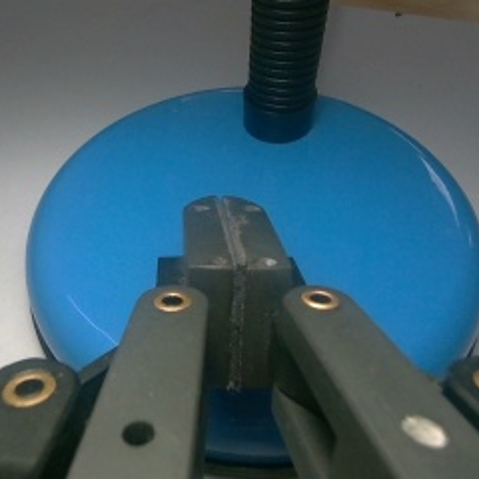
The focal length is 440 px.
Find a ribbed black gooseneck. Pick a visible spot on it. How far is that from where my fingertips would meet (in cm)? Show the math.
Where the fingertips would meet: pixel (223, 264), depth ≈ 11.2 cm
Ribbed black gooseneck: pixel (288, 20), depth ≈ 12.3 cm
Ahead = object depth − fingertip depth = 12.3 − 11.2 = 1.1 cm
Right of the fingertips ≈ 2.0 cm
Down from the fingertips ≈ -6.9 cm
Total distance = √(ahead² + right² + down²) = √(1.1² + 2.0² + (-6.9)²) = 7.3 cm
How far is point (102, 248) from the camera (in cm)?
12.3
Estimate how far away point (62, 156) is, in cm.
18.4
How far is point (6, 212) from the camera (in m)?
0.165
